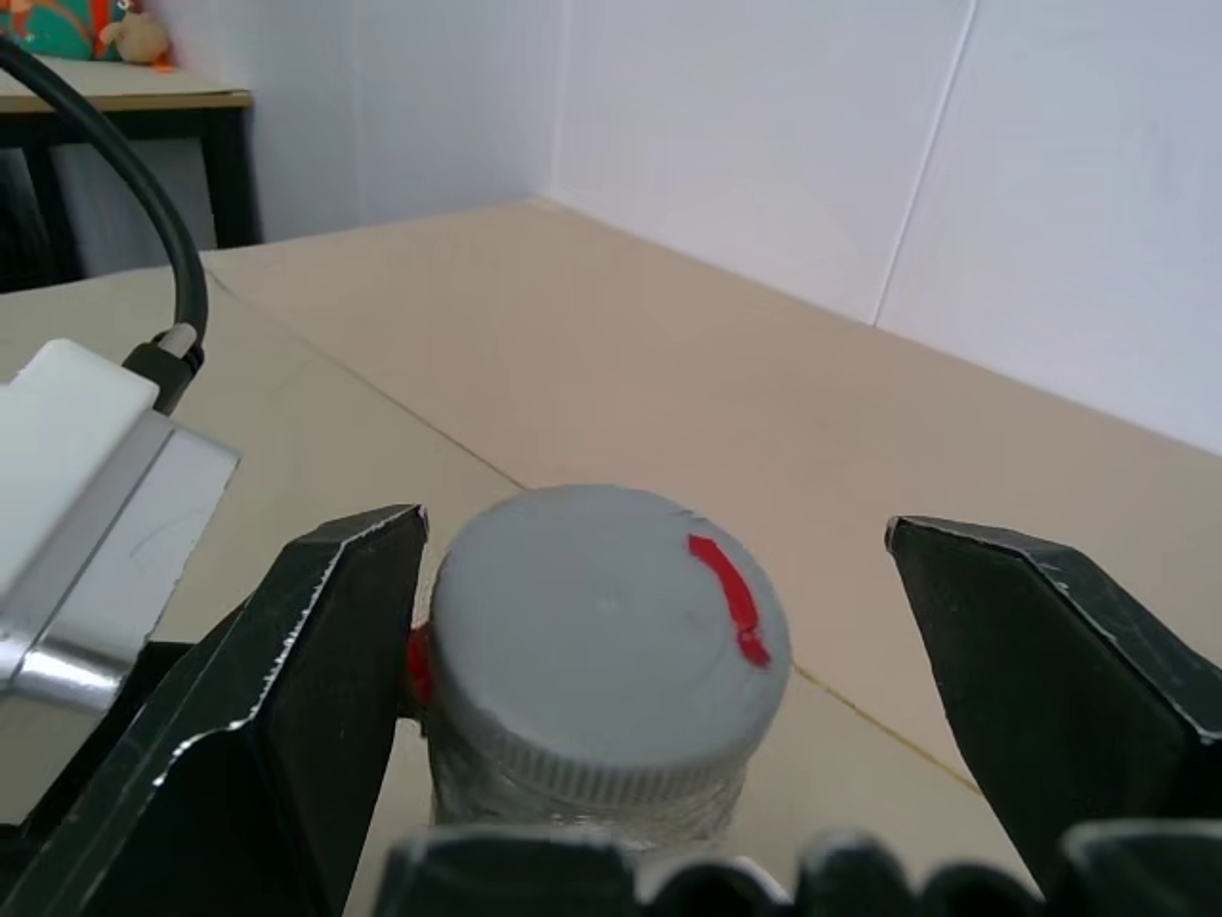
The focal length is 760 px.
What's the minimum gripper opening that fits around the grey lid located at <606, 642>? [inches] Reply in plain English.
The true width of the grey lid located at <606, 642> is 1.6 in.
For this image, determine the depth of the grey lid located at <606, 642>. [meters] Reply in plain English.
The range from the camera to the grey lid located at <606, 642> is 0.080 m.
